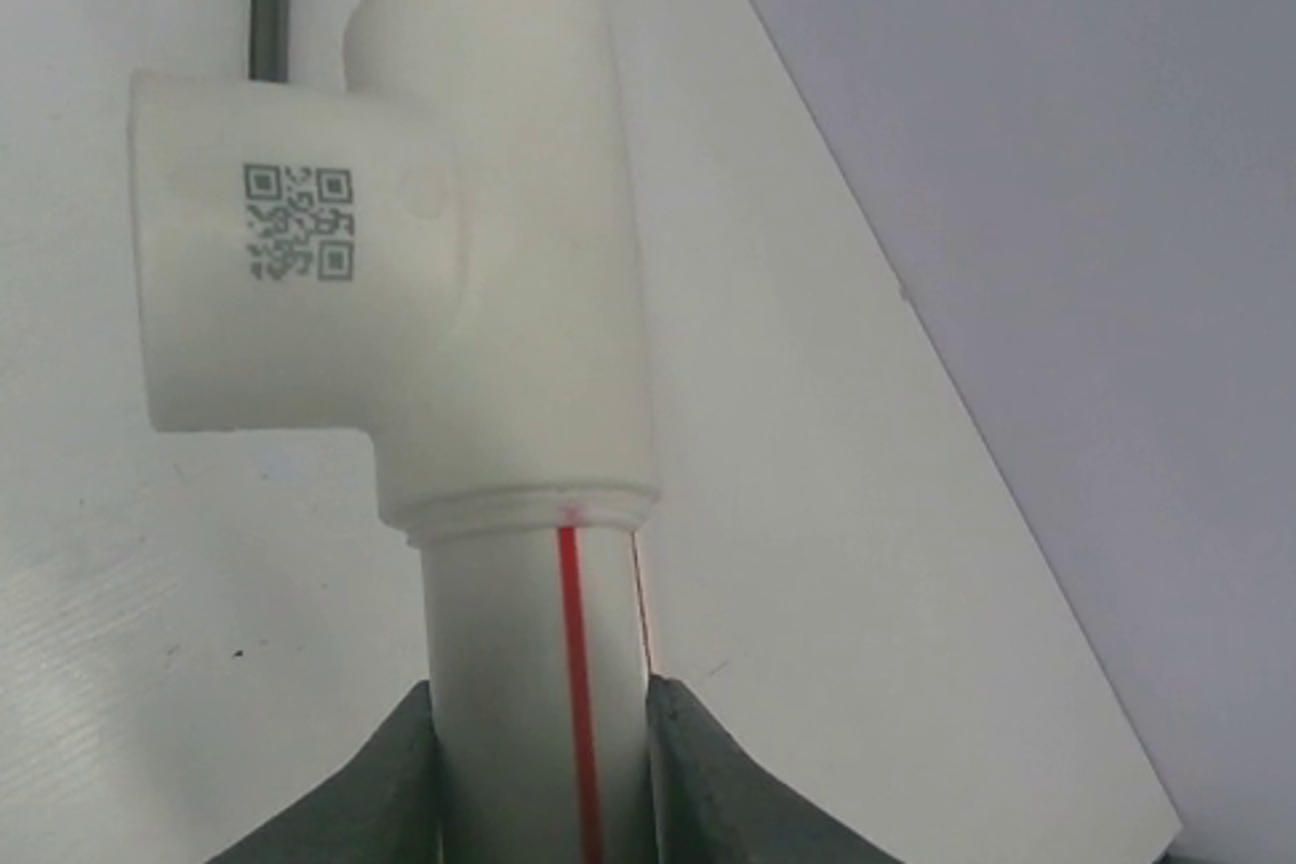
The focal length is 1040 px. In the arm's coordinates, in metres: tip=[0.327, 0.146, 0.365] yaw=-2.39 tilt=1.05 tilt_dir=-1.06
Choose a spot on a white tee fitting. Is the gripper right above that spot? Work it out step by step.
White tee fitting: at (430, 252)
Going straight down, the gripper lands at: (262, 712)
Error right in the picture: about -0.031 m (measured in the arm's xy plane; from this camera angle, the point appears right of the landing spot)
Error up in the picture: about 0.045 m
Picture right, in the arm's axes = (cos(yaw), sin(yaw)) = (cos(-2.39), sin(-2.39)) = (-0.731, -0.683)
Picture up, in the arm's axes = (-sin(yaw), cos(yaw)) = (0.683, -0.731)
Move = error right * picture right + error up * picture up = -0.031 * (-0.731, -0.683) + 0.045 * (0.683, -0.731) = (0.053, -0.012) m
Target = tip + move = (0.327, 0.146) + (0.053, -0.012) = (0.380, 0.134) m
Length of the move = sqrt(0.053^2 + (-0.012)^2) = 0.054 m
Lined up (within 0.02 m)? 0.054 >= 0.02, so no
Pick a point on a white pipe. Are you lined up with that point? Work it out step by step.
White pipe: at (510, 625)
Going straight down, the gripper lands at: (262, 712)
Error right in the picture: about -0.019 m (measured in the arm's xy plane; from this camera angle, the point appears right of the landing spot)
Error up in the picture: about 0.009 m
Picture right, in the arm's axes = (cos(yaw), sin(yaw)) = (cos(-2.39), sin(-2.39)) = (-0.731, -0.683)
Picture up, in the arm's axes = (-sin(yaw), cos(yaw)) = (0.683, -0.731)
Move = error right * picture right + error up * picture up = -0.019 * (-0.731, -0.683) + 0.009 * (0.683, -0.731) = (0.020, 0.006) m
Target = tip + move = (0.327, 0.146) + (0.020, 0.006) = (0.347, 0.152) m
Length of the move = sqrt(0.020^2 + 0.006^2) = 0.021 m
Lined up (within 0.02 m)? 0.021 >= 0.02, so no
